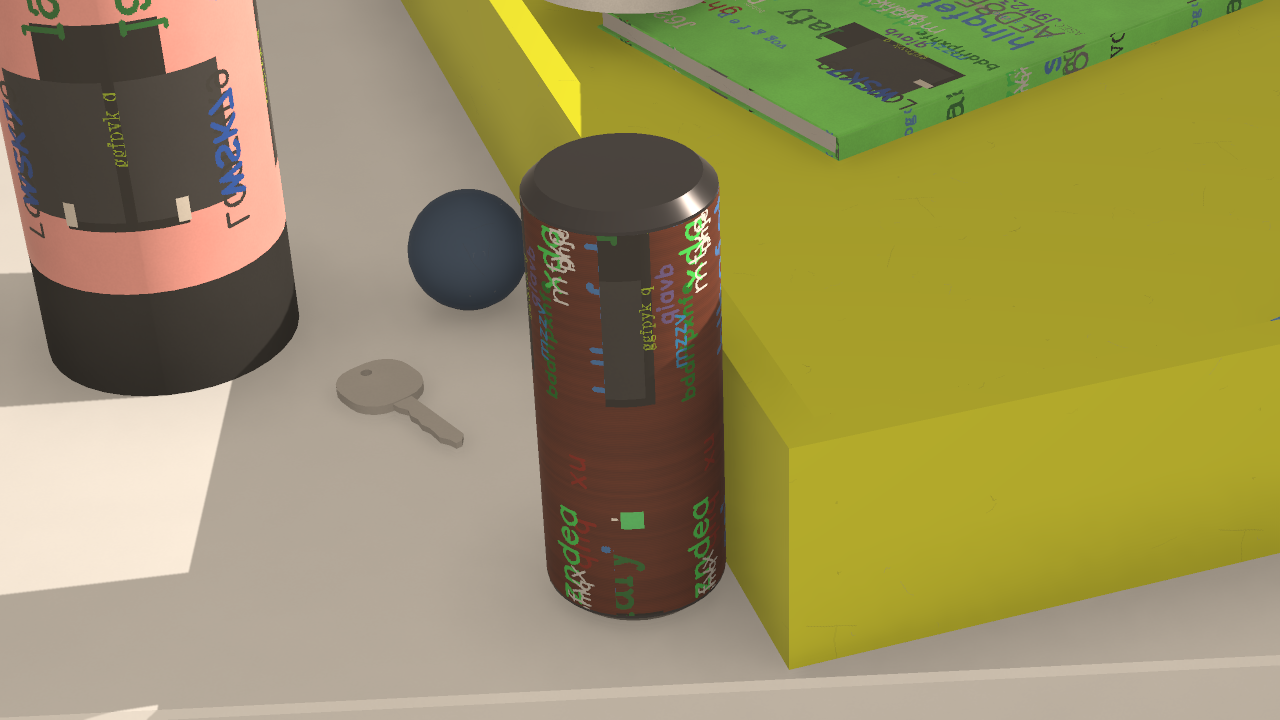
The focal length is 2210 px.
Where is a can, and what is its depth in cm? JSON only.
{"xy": [627, 371], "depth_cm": 58.7}
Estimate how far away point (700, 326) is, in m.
0.591
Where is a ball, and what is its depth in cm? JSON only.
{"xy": [467, 249], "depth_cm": 76.1}
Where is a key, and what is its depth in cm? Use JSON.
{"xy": [393, 394], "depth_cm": 73.8}
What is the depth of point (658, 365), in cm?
58.8
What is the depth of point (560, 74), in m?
0.777
